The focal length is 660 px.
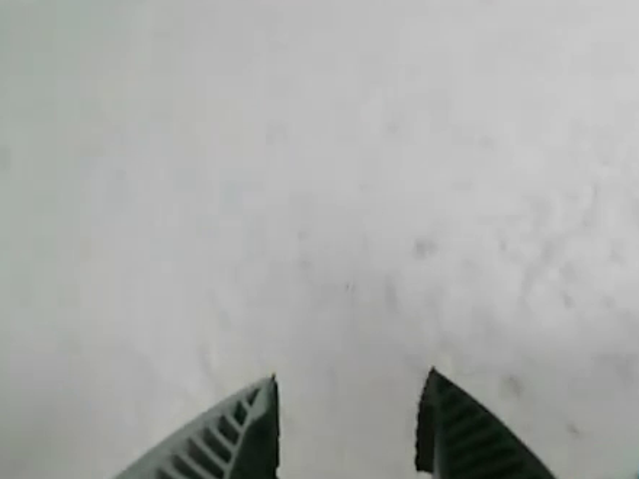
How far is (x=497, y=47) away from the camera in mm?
364

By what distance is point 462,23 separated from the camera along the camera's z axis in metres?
0.370

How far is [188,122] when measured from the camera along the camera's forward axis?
0.361m

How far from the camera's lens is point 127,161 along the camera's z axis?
0.355 m

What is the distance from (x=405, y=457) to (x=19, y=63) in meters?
0.302

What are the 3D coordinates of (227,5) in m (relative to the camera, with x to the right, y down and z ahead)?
(-0.053, -0.135, 0.384)

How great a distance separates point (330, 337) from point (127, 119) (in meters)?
0.166

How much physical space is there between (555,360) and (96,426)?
217 mm

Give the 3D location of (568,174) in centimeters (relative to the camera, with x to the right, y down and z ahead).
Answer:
(12.5, -3.2, 33.7)

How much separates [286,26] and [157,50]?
75 mm

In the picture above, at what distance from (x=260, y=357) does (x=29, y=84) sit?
0.681ft

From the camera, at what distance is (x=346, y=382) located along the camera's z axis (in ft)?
1.013

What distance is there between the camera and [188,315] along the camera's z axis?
12.80 inches

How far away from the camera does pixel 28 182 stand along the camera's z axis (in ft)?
1.164

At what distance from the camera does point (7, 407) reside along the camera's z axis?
1.036ft

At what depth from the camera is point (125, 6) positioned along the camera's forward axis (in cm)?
38.8

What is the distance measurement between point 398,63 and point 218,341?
0.586ft

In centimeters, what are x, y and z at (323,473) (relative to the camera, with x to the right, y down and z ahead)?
(0.2, 10.6, 29.6)
